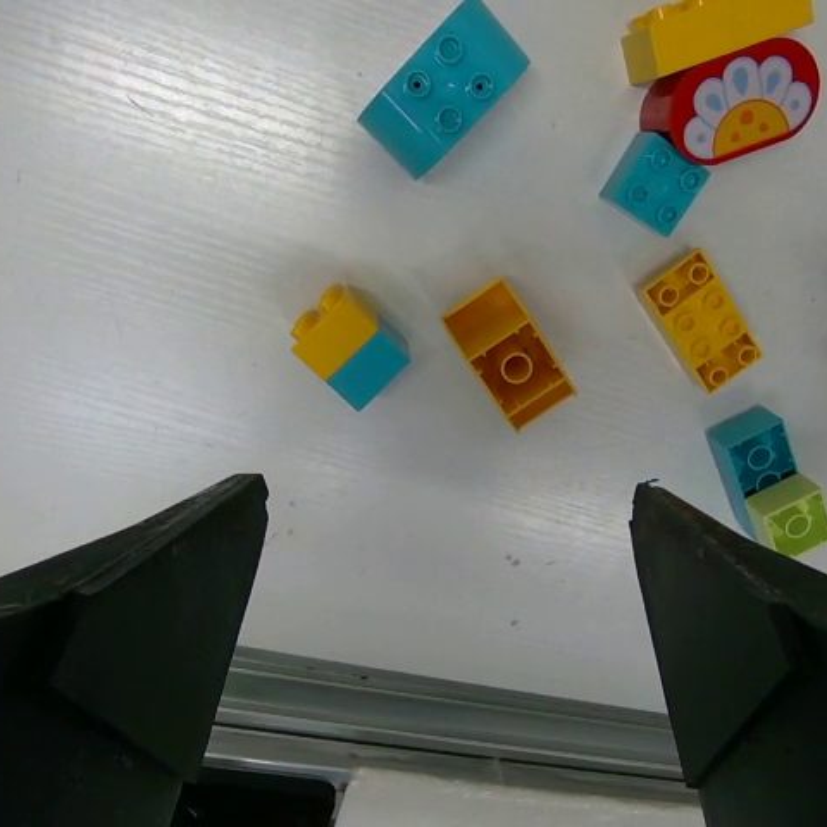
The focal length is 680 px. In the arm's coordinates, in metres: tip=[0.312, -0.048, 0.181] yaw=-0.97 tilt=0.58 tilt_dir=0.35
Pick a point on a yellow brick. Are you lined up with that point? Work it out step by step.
Yellow brick: at (717, 35)
Where the gripper would land: (405, 353)
Gap right in the image ≈ 0.121 m
Gap up in the image ≈ 0.122 m
Image right, in the arm's axes = (cos(yaw), sin(yaw)) = (cos(-0.97), sin(-0.97)) = (0.565, -0.825)
Image up, in the arm's axes = (-sin(yaw), cos(yaw)) = (0.825, 0.565)
Move = gap right × image right + gap up × image up = 0.121 × (0.565, -0.825) + 0.122 × (0.825, 0.565) = (0.169, -0.031) m
Target = tip + move = (0.312, -0.048) + (0.169, -0.031) = (0.481, -0.079) m
Distance to move = √(0.169² + (-0.031)²) = 0.172 m
Lined up (within 0.02 m)? 0.172 ≥ 0.02, so no
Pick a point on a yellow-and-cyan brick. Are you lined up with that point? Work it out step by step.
Yellow-and-cyan brick: at (348, 345)
Where the gripper would land: (405, 353)
Gap right in the image ≈ -0.022 m
Gap up in the image ≈ 0.004 m
Image right, in the arm's axes = (cos(yaw), sin(yaw)) = (cos(-0.97), sin(-0.97)) = (0.565, -0.825)
Image up, in the arm's axes = (-sin(yaw), cos(yaw)) = (0.825, 0.565)
Move = gap right × image right + gap up × image up = -0.022 × (0.565, -0.825) + 0.004 × (0.825, 0.565) = (-0.009, 0.020) m
Target = tip + move = (0.312, -0.048) + (-0.009, 0.020) = (0.303, -0.028) m
Distance to move = √((-0.009)² + 0.020²) = 0.022 m
Lined up (within 0.02 m)? 0.022 ≥ 0.02, so no
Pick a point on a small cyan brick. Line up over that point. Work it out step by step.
Small cyan brick: at (655, 183)
Where the gripper would land: (405, 353)
Gap right in the image ≈ 0.107 m
Gap up in the image ≈ 0.069 m
Image right, in the arm's axes = (cos(yaw), sin(yaw)) = (cos(-0.97), sin(-0.97)) = (0.565, -0.825)
Image up, in the arm's axes = (-sin(yaw), cos(yaw)) = (0.825, 0.565)
Move = gap right × image right + gap up × image up = 0.107 × (0.565, -0.825) + 0.069 × (0.825, 0.565) = (0.117, -0.049) m
Target = tip + move = (0.312, -0.048) + (0.117, -0.049) = (0.429, -0.097) m
Distance to move = √(0.117² + (-0.049)²) = 0.127 m
Lined up already (within 0.02 m)? 0.127 ≥ 0.02, so no
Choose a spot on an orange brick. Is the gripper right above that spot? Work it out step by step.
Orange brick: at (509, 354)
Where the gripper would land: (405, 353)
Gap right in the image ≈ 0.042 m
Gap up in the image ≈ 0.001 m
Image right, in the arm's axes = (cos(yaw), sin(yaw)) = (cos(-0.97), sin(-0.97)) = (0.565, -0.825)
Image up, in the arm's axes = (-sin(yaw), cos(yaw)) = (0.825, 0.565)
Move = gap right × image right + gap up × image up = 0.042 × (0.565, -0.825) + 0.001 × (0.825, 0.565) = (0.025, -0.034) m
Target = tip + move = (0.312, -0.048) + (0.025, -0.034) = (0.337, -0.082) m
Distance to move = √(0.025² + (-0.034)²) = 0.042 m
Lined up (within 0.02 m)? 0.042 ≥ 0.02, so no
